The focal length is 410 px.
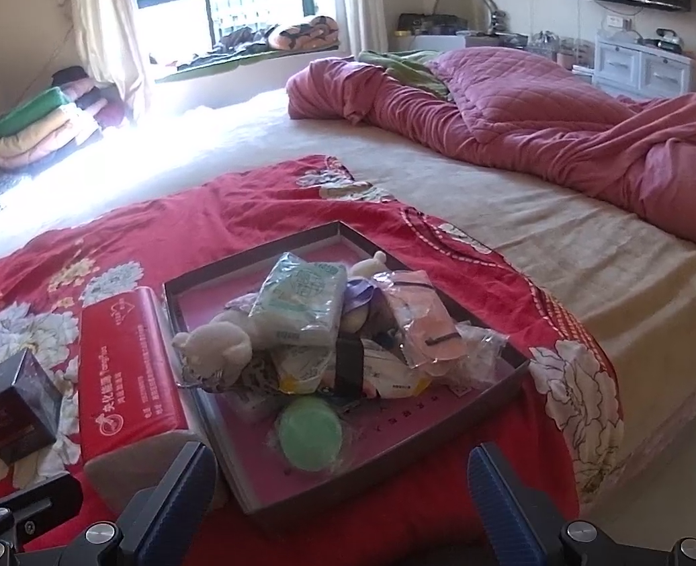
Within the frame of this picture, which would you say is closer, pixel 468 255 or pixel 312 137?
pixel 468 255

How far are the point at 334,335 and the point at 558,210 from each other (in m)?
0.469

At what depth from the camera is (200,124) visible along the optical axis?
57.96 inches

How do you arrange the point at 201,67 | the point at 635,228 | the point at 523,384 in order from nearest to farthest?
the point at 523,384
the point at 635,228
the point at 201,67

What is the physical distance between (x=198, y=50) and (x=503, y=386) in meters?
3.761

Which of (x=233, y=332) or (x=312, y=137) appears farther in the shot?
(x=312, y=137)

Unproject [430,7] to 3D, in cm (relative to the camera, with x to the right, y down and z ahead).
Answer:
(69.1, -237.5, 291.7)

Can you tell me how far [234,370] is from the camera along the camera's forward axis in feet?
0.824

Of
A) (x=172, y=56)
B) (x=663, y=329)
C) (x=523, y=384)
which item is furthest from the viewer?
(x=172, y=56)

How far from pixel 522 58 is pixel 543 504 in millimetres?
1188

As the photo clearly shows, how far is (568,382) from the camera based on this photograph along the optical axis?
295 millimetres

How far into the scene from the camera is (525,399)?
0.290m

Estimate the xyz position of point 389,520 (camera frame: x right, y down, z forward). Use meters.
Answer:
(0.027, 0.149, 0.230)

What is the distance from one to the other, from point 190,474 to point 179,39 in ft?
12.531

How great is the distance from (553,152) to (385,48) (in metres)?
2.768

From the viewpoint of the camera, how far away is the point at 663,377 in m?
0.335

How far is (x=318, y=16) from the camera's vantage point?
276.1 cm

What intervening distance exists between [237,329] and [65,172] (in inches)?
58.08

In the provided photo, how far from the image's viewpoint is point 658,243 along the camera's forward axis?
475 mm

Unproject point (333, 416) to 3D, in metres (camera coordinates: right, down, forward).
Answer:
(-0.009, 0.084, 0.254)

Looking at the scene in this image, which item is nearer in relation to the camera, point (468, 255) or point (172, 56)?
point (468, 255)

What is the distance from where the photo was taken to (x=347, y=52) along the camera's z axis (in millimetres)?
2903

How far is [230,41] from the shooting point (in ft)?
9.873
